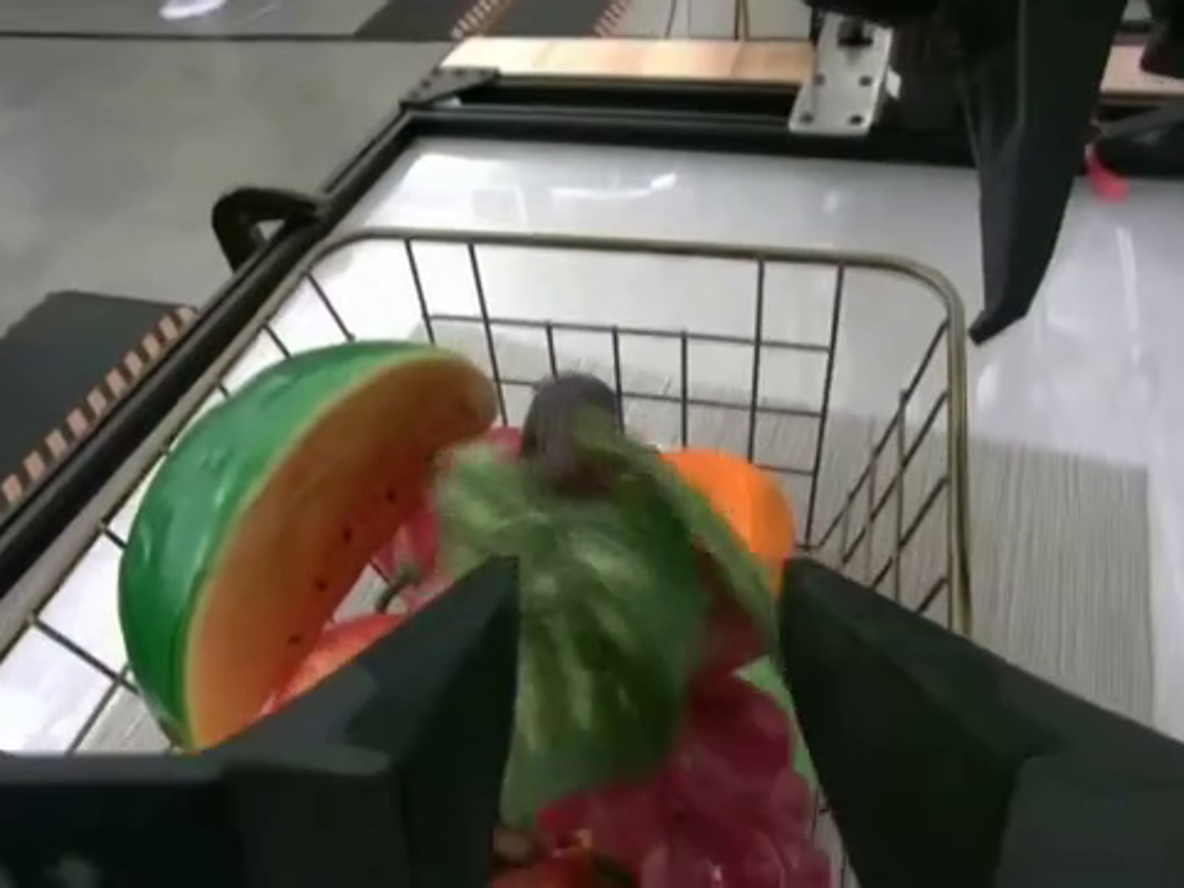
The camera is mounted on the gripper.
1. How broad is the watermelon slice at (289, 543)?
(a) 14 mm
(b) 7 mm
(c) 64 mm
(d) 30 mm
(c) 64 mm
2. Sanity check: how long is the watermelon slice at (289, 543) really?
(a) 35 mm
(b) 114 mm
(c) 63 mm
(b) 114 mm
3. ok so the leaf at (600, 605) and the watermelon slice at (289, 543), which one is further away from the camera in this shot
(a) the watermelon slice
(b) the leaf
(a) the watermelon slice
